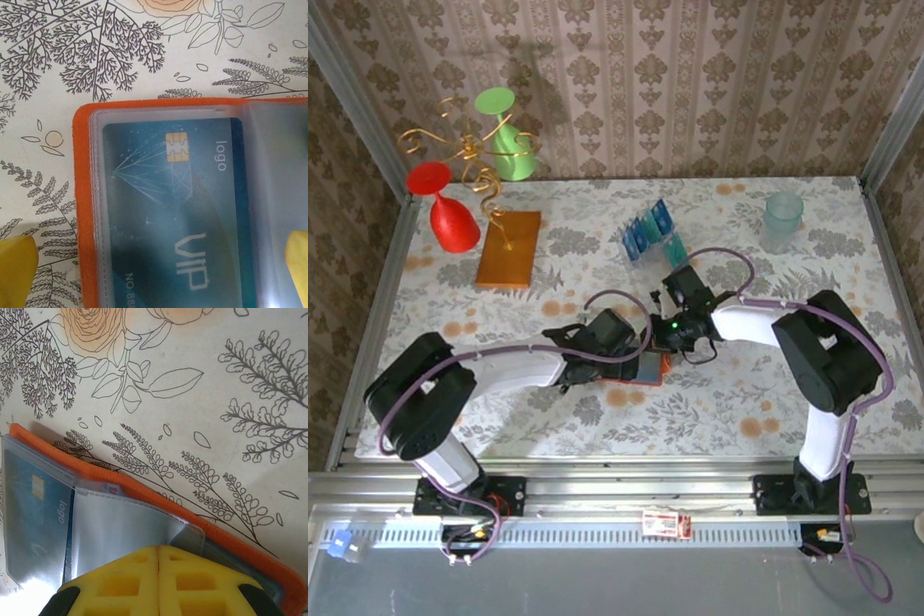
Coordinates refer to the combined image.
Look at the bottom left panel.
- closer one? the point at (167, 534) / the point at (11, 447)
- The point at (167, 534)
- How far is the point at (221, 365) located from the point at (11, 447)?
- ~10.6 centimeters
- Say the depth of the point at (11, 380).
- ~14.2 centimeters
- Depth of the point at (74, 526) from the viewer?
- ~10.8 centimeters
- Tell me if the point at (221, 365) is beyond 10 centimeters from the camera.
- No
